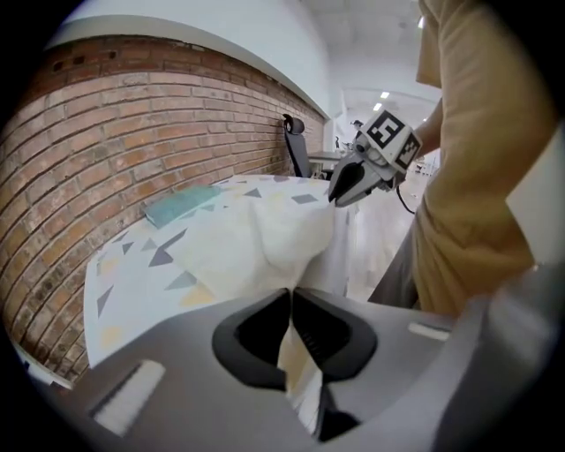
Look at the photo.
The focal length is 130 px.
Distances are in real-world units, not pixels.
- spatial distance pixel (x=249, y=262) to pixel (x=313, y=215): 179 mm
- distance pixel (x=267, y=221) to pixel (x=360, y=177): 209 mm
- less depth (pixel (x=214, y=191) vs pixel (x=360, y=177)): pixel (x=360, y=177)
